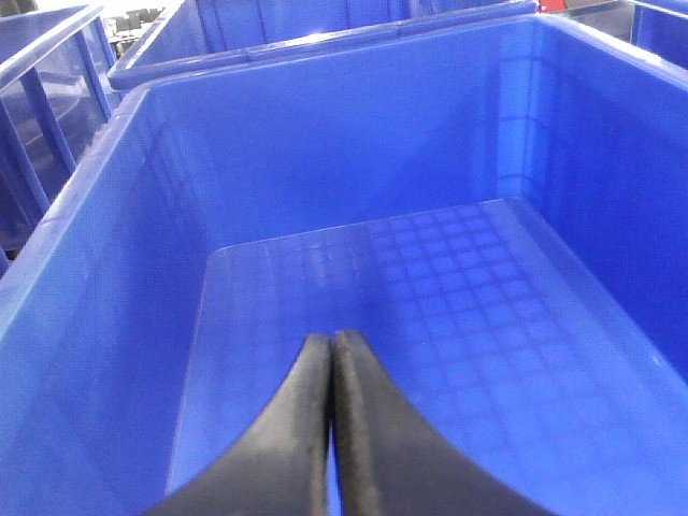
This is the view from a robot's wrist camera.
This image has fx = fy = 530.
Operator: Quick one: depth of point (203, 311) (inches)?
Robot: roughly 16.5 inches
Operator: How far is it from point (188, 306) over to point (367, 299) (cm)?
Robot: roughly 13.5 centimetres
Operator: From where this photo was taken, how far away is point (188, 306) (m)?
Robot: roughly 0.395 metres
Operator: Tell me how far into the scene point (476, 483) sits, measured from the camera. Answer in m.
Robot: roughly 0.064 metres
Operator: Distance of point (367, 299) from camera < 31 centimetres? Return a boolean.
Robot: false
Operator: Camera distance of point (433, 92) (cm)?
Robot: roughly 43.1 centimetres
